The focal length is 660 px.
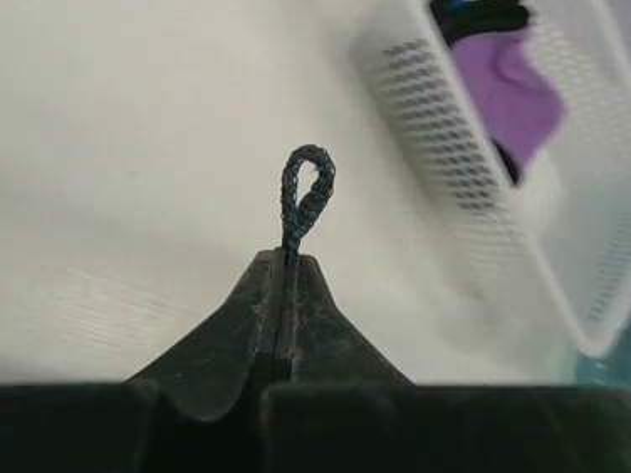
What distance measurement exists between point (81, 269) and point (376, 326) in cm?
23.5

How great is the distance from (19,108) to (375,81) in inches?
10.66

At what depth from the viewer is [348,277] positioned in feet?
1.631

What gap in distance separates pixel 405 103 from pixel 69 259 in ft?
0.895

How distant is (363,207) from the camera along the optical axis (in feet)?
1.687

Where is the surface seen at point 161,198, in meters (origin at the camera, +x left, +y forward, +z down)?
(0.095, 0.404, -0.024)

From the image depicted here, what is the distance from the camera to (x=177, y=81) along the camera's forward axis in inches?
16.44

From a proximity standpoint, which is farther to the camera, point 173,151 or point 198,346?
point 173,151

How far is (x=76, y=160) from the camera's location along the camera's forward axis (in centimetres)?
37.1

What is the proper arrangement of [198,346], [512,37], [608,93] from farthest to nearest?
[608,93]
[512,37]
[198,346]

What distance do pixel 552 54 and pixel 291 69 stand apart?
30.0 cm

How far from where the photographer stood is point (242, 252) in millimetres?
439

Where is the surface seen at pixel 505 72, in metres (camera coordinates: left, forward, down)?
(-0.166, 0.563, -0.142)

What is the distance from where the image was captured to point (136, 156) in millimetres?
395

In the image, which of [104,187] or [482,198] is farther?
[482,198]

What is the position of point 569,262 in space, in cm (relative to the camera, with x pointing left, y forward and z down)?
(-24.1, 62.4, 2.4)

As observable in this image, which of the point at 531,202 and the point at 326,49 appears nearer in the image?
the point at 326,49

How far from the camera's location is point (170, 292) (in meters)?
0.402

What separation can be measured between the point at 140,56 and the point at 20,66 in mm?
74

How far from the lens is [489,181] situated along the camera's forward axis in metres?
0.472

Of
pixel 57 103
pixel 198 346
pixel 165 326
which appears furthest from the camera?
pixel 165 326

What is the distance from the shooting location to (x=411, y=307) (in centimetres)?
53.9

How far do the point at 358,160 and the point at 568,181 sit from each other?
29.9cm
